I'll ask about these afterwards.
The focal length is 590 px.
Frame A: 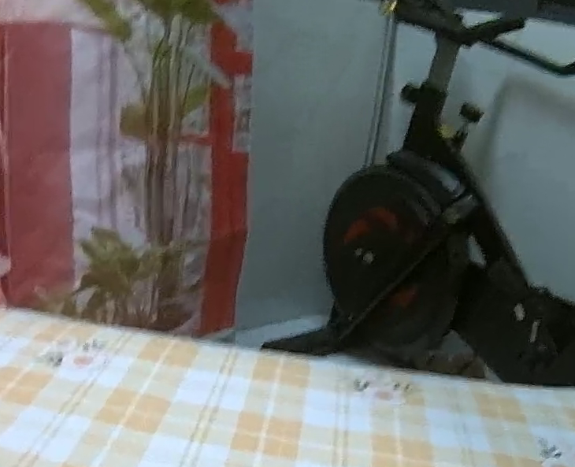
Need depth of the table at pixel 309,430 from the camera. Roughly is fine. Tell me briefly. About 44 cm from the camera.
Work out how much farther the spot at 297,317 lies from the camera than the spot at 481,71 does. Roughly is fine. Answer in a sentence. The gap is 24 cm.
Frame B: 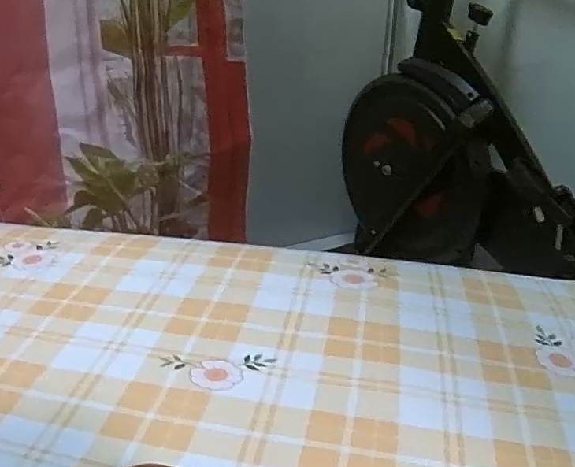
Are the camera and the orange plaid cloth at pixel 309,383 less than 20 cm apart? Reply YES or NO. NO
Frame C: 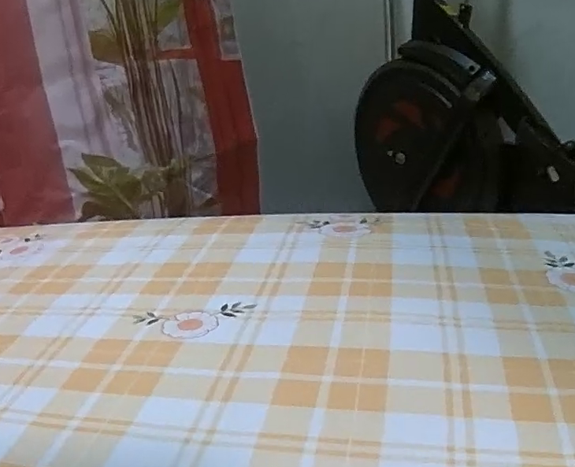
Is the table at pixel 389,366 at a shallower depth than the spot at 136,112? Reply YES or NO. YES
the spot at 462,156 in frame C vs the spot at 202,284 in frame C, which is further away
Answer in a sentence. My answer is the spot at 462,156 in frame C.
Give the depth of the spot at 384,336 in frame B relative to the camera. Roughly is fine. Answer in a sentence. The spot at 384,336 in frame B sits about 39 cm away.
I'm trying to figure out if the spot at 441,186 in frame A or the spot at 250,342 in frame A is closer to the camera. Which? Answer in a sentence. The spot at 441,186 in frame A is closest.
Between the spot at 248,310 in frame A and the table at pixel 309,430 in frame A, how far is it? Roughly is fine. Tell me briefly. 123 cm or so.
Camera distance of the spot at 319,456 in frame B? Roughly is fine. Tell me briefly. Approximately 28 cm.
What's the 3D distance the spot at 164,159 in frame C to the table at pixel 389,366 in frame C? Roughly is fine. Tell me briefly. Best guess: 81 cm.
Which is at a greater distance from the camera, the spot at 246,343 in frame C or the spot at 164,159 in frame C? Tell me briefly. The spot at 164,159 in frame C, I'd say.
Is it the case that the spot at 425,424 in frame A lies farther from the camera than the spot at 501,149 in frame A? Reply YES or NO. NO
